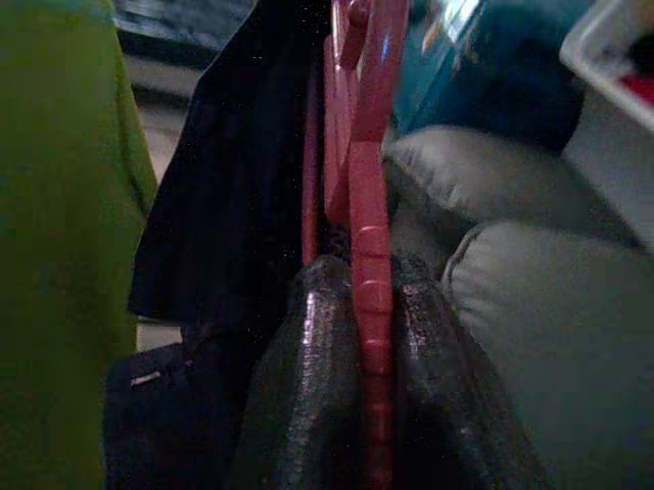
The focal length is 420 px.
Who's closer to the camera, point column 463, row 266 or point column 622, row 68?
=> Point column 463, row 266.
Estimate depth: point column 619, row 334. Spell it out.
=> Thirty-two centimetres.
More than 31 centimetres between the camera and point column 208, row 140? (Y/N)
=> N.
Figure out the depth difference between point column 482, row 96 and the closer point column 531, row 375
Spell it out.
=> Twenty centimetres.
Tell me the distance between point column 619, row 334 and point column 463, row 266. Spell it out.
=> Thirteen centimetres.
